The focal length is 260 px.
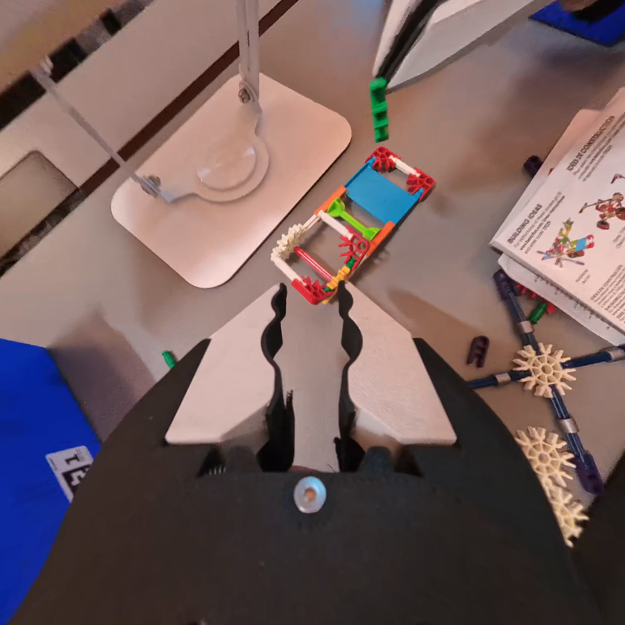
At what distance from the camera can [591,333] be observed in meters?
0.197

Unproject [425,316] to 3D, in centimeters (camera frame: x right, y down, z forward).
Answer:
(9.2, 0.4, 21.4)

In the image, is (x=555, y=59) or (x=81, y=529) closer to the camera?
(x=81, y=529)

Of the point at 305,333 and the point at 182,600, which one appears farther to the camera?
the point at 305,333

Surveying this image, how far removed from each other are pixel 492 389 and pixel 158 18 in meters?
0.578

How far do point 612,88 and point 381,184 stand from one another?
23.5 cm

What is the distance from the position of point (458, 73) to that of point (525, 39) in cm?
7.8

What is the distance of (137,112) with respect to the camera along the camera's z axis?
30.6 cm

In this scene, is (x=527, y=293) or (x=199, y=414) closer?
(x=199, y=414)

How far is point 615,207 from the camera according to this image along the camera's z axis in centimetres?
19.3

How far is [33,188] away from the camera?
0.296 meters

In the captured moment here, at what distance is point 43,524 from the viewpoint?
14.2 cm

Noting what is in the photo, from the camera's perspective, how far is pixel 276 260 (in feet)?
0.675

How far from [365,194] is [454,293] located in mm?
117

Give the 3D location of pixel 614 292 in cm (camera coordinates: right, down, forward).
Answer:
(20.7, -1.4, 17.9)

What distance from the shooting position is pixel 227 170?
0.847 ft

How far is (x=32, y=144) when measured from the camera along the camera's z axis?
313 mm
